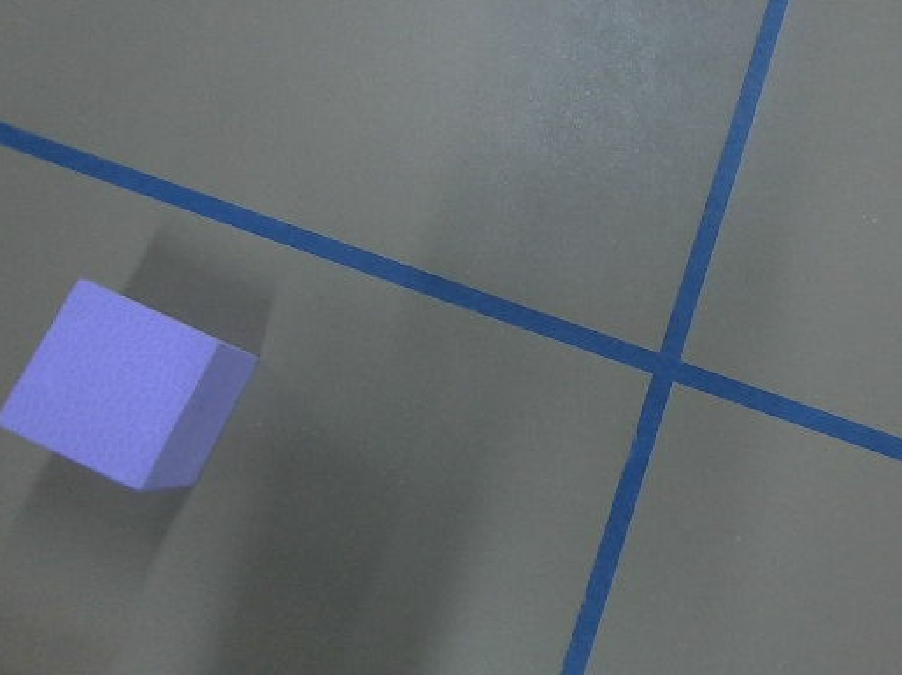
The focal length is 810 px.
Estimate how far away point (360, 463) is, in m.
0.364
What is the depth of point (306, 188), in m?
0.390
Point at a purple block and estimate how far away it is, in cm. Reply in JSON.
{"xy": [127, 390], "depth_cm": 30.6}
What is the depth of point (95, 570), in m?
0.346
